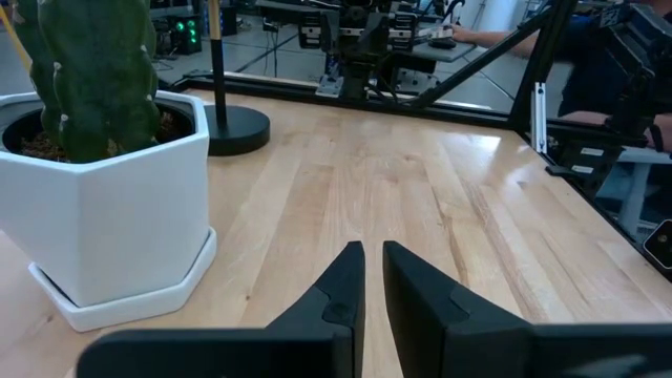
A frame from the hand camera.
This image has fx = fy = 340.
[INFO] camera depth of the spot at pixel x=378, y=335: 25.9 cm.
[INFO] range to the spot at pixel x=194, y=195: 21.7 cm.
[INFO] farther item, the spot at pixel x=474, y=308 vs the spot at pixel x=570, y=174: The spot at pixel x=570, y=174.
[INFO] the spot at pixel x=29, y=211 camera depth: 17.2 cm.
